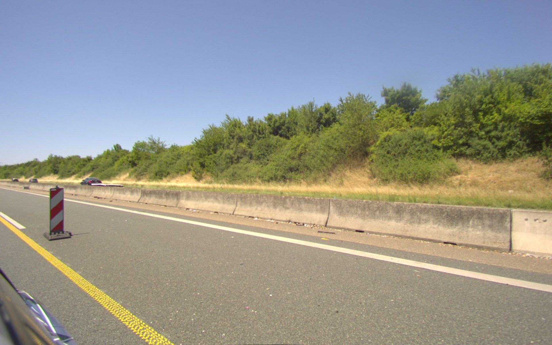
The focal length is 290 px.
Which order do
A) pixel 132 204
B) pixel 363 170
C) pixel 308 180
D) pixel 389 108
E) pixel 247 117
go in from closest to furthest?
pixel 132 204, pixel 363 170, pixel 308 180, pixel 389 108, pixel 247 117

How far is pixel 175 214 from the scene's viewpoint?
11.0 meters

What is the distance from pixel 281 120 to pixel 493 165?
30.3 meters

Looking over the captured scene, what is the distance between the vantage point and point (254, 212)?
1000cm

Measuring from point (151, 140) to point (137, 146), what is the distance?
733cm

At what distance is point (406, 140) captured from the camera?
2936 cm

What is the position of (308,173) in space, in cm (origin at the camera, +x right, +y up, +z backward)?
(448, -19, -3524)

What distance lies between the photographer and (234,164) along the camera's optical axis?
4508 cm

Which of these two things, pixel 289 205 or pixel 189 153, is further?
pixel 189 153

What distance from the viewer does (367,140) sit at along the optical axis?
1455 inches

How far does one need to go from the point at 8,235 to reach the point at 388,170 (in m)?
28.2

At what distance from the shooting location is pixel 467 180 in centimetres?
2415

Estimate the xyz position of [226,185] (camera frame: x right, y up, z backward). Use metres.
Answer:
(-6.58, -1.93, -41.67)

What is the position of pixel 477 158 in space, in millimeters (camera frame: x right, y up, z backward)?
(18672, 1159, -26009)

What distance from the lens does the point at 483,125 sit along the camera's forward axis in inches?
1069

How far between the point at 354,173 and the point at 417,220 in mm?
26060

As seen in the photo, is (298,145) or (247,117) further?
(247,117)

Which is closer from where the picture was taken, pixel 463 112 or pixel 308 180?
pixel 463 112

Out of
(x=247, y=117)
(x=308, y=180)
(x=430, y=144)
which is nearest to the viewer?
(x=430, y=144)

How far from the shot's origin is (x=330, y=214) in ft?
26.5

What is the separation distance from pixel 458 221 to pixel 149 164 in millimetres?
66923

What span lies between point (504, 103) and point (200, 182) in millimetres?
40053

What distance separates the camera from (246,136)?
155 ft
